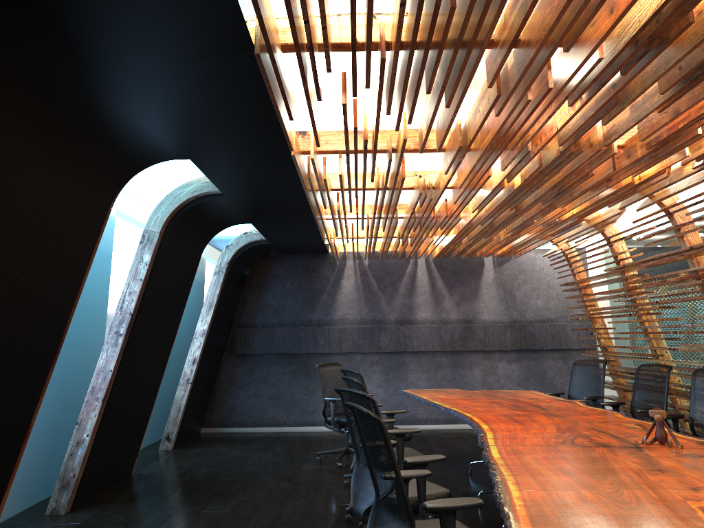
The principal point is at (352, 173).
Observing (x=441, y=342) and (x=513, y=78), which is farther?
(x=441, y=342)

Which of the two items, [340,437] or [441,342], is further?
[441,342]

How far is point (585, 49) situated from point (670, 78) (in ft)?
2.39

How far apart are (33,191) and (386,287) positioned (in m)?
7.87

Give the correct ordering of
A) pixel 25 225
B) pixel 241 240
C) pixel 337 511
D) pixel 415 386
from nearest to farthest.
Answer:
pixel 25 225
pixel 337 511
pixel 241 240
pixel 415 386

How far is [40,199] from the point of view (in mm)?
3985

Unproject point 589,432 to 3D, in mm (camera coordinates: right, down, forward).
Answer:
(1848, 2017, 4691)

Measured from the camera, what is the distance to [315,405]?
10506mm

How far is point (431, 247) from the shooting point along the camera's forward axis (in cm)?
1008

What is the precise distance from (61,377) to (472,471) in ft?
15.8

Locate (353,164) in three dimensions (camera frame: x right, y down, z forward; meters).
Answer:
(0.01, -0.11, 7.24)

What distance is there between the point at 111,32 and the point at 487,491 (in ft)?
17.2

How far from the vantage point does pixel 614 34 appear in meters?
3.02

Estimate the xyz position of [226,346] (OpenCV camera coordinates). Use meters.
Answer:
(-2.24, 3.09, 10.78)

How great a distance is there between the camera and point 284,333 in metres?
10.8

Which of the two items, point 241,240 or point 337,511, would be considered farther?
point 241,240

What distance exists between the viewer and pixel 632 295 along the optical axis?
24.5ft

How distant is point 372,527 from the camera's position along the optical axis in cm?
317

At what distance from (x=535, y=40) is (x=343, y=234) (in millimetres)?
5819

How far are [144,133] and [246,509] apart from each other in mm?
3756

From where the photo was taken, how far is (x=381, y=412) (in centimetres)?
626

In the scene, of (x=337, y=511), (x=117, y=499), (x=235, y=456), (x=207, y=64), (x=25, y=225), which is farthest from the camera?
(x=235, y=456)

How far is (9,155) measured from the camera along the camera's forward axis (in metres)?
3.55
